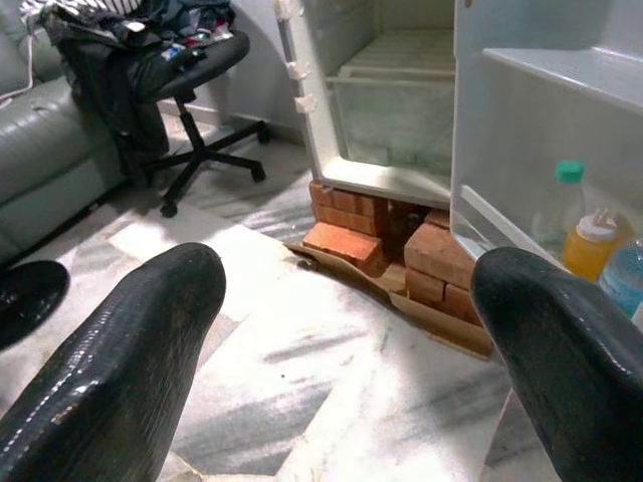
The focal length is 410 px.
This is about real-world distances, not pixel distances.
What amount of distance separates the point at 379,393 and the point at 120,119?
996 millimetres

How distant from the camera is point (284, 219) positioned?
1.292 meters

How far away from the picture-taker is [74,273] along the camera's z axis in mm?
1304

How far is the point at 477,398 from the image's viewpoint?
78.4 cm

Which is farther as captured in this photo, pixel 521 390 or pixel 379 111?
pixel 379 111

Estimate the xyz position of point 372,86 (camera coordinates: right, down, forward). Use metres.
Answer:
(0.095, -0.332, 0.874)

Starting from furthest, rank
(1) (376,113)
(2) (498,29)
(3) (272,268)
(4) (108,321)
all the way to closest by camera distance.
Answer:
(3) (272,268) > (1) (376,113) > (2) (498,29) > (4) (108,321)

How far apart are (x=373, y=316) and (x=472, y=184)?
0.437 meters

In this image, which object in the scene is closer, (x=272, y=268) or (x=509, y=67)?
(x=509, y=67)

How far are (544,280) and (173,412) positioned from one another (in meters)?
0.073

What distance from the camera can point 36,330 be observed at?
1.147 metres

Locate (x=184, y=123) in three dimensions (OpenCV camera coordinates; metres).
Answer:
(-0.517, -0.428, 1.465)

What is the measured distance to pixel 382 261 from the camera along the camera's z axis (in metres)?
1.068

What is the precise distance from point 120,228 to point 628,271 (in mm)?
1451

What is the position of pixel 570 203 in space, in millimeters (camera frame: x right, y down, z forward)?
(288, -46, 486)

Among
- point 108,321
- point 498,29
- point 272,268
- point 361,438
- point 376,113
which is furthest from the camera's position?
point 272,268

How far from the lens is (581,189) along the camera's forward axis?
18.50 inches

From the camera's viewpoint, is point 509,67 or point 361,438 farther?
point 361,438

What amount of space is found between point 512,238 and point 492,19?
28.3 centimetres

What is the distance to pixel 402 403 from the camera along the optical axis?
0.802 m

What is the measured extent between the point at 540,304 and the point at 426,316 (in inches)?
33.24

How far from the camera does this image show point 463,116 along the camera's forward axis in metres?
0.574

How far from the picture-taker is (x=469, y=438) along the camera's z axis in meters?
0.735
